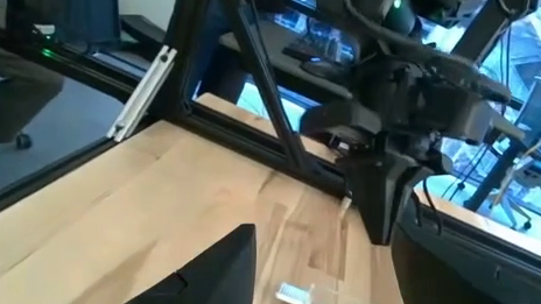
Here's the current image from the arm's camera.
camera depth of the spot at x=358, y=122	25.0 centimeters
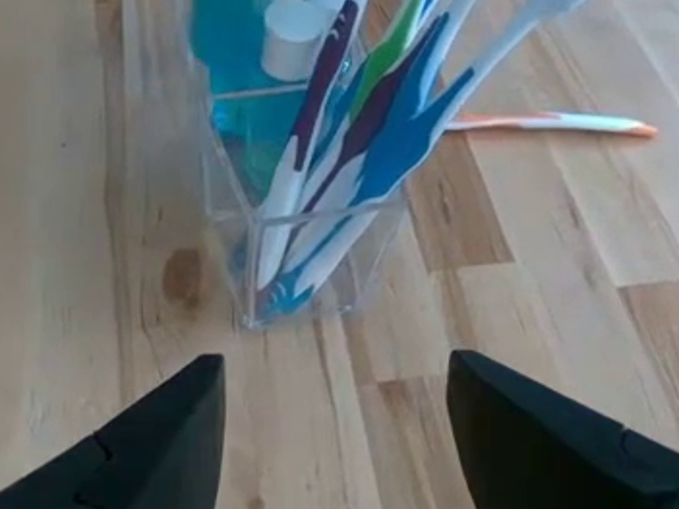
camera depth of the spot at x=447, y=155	32.8 centimeters
